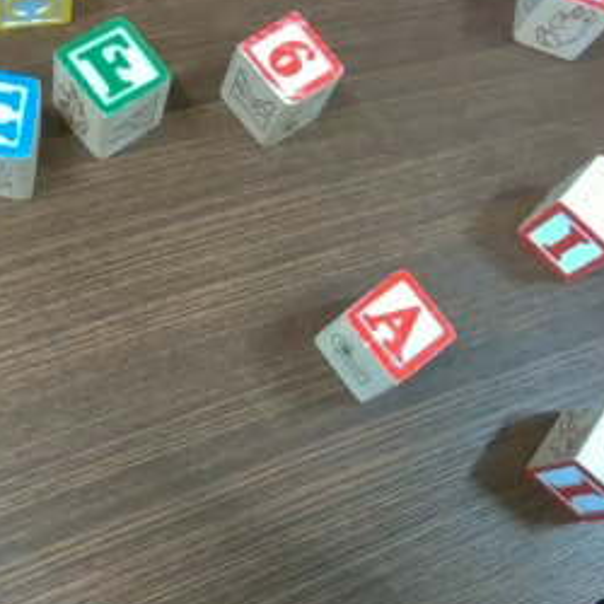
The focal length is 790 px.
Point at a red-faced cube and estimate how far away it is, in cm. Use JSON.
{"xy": [283, 71], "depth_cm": 27.2}
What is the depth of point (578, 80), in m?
0.338
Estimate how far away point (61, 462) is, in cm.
25.3
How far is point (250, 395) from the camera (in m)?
0.271
